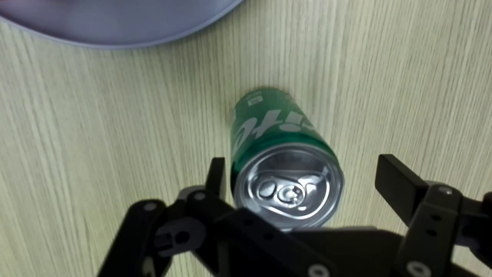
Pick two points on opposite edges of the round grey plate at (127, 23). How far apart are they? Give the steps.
Physical span ≈ 12.2 cm
Opposite edges: (14, 24), (210, 24)
Span in pixels = 210 - 14 = 196 px
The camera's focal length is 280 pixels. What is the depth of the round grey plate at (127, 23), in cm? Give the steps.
Depth = focal length × physical span / span in pixels = 280 × 12.2 / 196 = 17.4 cm
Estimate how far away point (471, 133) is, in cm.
25.3
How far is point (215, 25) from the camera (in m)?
0.200
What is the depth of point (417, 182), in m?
0.125
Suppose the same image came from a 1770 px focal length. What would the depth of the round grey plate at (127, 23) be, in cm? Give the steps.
Depth = focal length × physical span / span in pixels = 1770 × 12.2 / 196 = 110.2 cm
